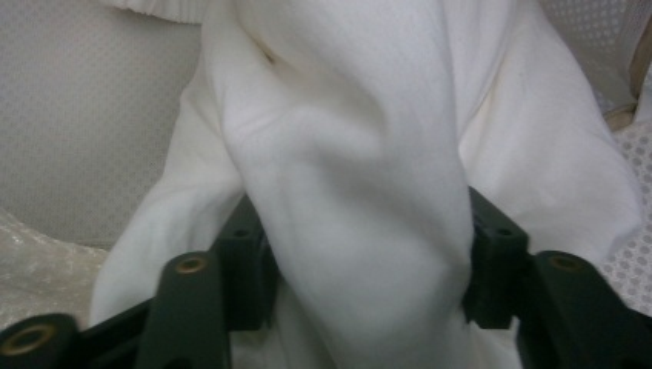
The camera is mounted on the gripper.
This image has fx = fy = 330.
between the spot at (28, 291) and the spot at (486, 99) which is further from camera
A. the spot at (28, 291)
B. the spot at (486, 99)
B
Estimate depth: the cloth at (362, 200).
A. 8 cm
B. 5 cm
A
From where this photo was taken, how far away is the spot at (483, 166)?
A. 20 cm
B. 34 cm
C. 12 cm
C
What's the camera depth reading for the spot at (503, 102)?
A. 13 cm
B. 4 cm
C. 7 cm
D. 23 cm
A
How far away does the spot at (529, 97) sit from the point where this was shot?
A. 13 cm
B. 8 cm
A
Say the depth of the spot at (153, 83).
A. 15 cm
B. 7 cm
A
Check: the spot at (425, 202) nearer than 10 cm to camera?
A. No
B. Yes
B
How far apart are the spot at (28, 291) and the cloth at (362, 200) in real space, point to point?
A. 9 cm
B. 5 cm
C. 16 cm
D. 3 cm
A
